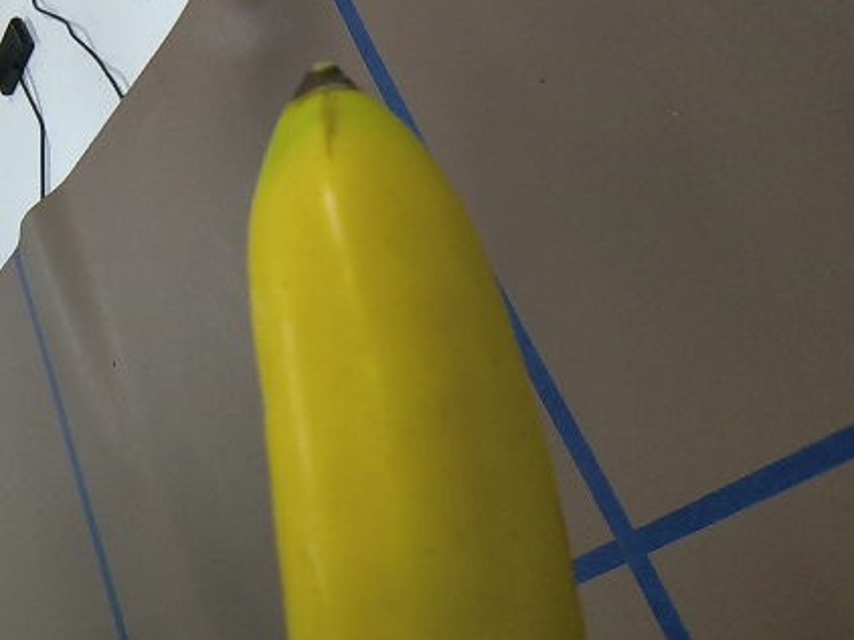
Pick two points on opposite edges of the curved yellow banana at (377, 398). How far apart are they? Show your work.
Real span ≈ 3.9 cm
Opposite edges: (266, 411), (526, 381)
Apparent span = √((526 − 266)² + (411 − 381)²) = 262 px
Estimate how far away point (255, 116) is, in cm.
55.5
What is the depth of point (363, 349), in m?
0.131
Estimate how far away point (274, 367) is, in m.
0.141
